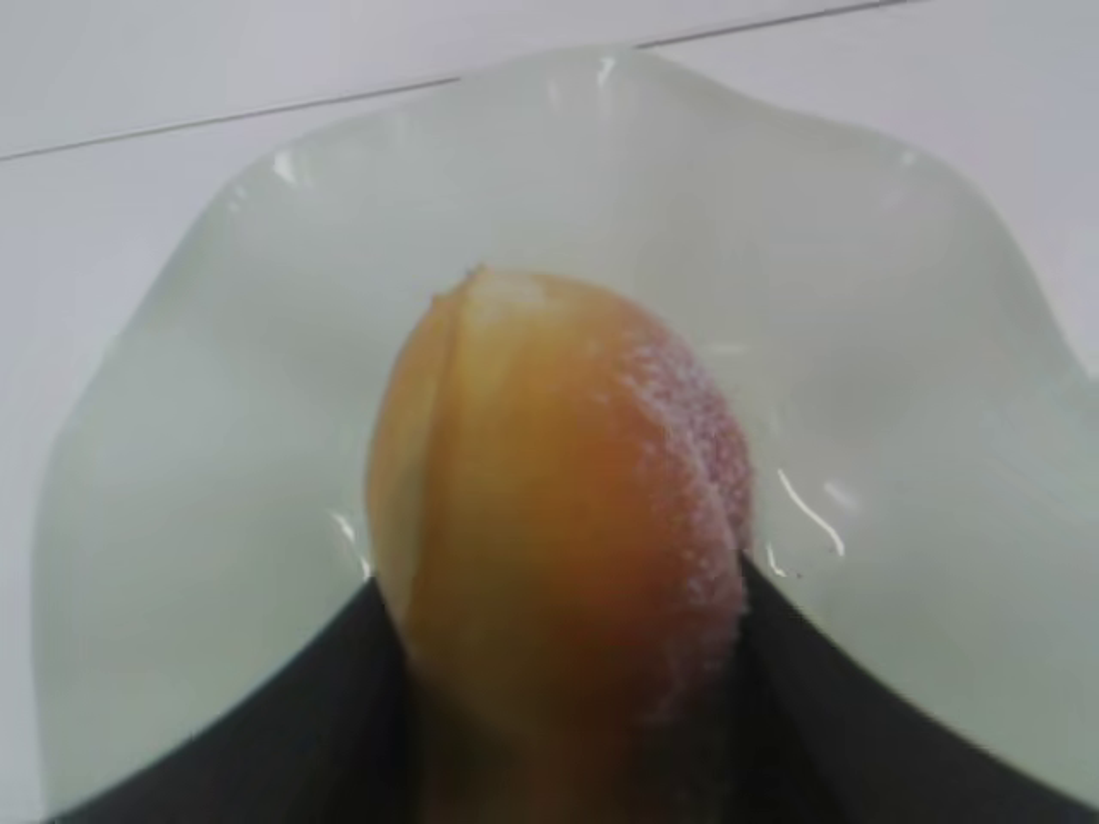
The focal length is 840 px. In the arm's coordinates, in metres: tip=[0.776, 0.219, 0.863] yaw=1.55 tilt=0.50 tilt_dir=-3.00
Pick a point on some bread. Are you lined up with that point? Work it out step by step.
Bread: at (601, 636)
Where the gripper would land: (567, 607)
Error right in the image ≈ 0.007 m
Error up in the image ≈ 0.002 m
Image right, in the arm's axes = (cos(yaw), sin(yaw)) = (cos(1.55), sin(1.55)) = (0.021, 1.000)
Image up, in the arm's axes = (-sin(yaw), cos(yaw)) = (-1.000, 0.021)
Move = error right × image right + error up × image up = 0.007 × (0.021, 1.000) + 0.002 × (-1.000, 0.021) = (-0.002, 0.007) m
New position = tip + move = (0.776, 0.219) + (-0.002, 0.007) = (0.774, 0.226) m
Distance to move = √((-0.002)² + 0.007²) = 0.007 m
Lined up (within 0.02 m)? 0.007 < 0.02, so yes
